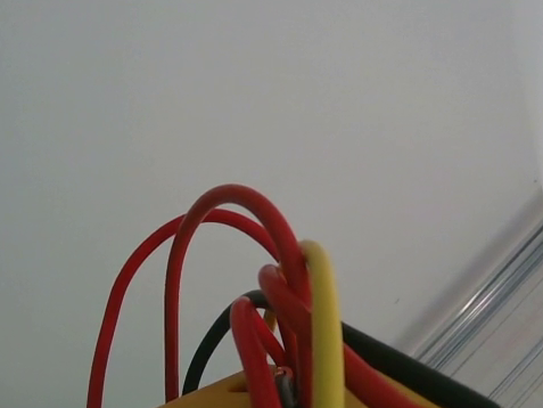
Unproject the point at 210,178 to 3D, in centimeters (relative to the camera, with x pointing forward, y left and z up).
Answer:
(57.5, 7.7, 3.2)

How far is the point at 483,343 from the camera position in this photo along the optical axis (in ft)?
2.737

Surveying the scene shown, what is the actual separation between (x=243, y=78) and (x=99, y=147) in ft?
0.606

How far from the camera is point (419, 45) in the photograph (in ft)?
2.117

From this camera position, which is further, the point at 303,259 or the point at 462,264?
the point at 462,264

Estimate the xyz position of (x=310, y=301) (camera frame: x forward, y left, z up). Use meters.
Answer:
(0.074, -0.007, -0.016)

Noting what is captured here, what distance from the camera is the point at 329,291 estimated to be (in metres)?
0.069

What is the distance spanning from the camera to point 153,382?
2.149 feet

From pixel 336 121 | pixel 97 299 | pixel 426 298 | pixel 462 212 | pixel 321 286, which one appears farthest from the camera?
pixel 426 298

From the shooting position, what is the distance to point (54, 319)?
55.5cm

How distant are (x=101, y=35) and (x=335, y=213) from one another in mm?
396

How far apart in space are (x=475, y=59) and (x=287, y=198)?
15.28 inches

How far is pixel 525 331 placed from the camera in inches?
31.65

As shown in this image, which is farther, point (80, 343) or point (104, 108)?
point (80, 343)

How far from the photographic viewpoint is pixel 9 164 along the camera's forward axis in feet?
1.560

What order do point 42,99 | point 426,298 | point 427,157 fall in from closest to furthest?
point 42,99 < point 427,157 < point 426,298

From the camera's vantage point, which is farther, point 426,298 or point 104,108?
point 426,298

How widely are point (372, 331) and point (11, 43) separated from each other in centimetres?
72.0

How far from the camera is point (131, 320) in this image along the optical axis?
1.971 ft

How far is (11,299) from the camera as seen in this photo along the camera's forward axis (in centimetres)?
52.5

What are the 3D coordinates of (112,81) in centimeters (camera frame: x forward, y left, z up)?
(48.8, 16.9, 13.0)

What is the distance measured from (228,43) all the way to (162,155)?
5.96 inches

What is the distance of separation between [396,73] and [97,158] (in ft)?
1.397
